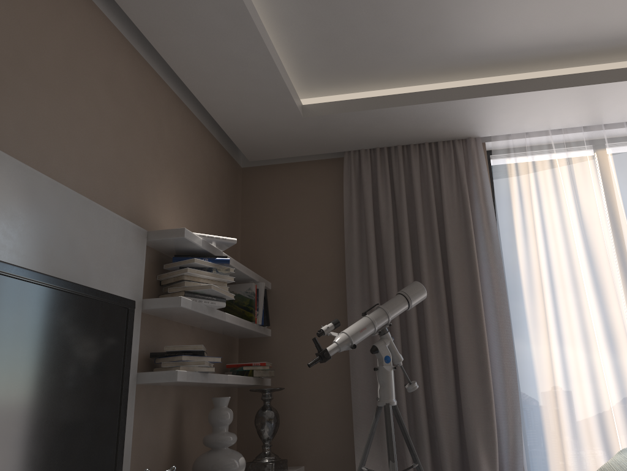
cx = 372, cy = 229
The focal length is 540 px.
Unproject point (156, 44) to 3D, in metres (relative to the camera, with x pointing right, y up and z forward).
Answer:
(-1.07, 0.92, 2.67)

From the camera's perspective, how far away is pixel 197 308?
8.53ft

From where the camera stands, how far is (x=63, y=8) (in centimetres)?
216

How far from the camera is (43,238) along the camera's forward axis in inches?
73.6

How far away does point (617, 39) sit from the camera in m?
3.13

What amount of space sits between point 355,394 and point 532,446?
3.66 feet

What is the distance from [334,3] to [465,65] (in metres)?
0.96

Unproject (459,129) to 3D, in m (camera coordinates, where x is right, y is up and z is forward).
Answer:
(0.60, 0.69, 3.69)

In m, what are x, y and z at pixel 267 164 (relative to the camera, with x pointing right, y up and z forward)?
(-0.79, 0.50, 4.08)

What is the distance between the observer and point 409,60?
10.5 ft

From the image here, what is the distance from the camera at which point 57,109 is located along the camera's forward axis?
2.07m

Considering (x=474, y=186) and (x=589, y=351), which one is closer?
(x=589, y=351)

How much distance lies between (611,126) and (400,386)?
2.30m

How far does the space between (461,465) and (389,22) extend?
2523 mm

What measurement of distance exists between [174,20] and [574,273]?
2729 millimetres

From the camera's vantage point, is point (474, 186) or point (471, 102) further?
point (474, 186)

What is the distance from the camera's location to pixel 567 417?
331cm

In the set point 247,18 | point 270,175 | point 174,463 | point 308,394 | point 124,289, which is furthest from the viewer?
point 270,175

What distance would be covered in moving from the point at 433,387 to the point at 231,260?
4.66 feet

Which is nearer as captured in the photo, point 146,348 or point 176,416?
point 146,348

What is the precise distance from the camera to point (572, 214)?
12.1 feet

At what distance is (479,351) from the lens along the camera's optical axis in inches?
130

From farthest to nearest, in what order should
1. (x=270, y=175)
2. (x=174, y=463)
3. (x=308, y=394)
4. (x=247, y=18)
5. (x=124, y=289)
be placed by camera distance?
1. (x=270, y=175)
2. (x=308, y=394)
3. (x=174, y=463)
4. (x=247, y=18)
5. (x=124, y=289)
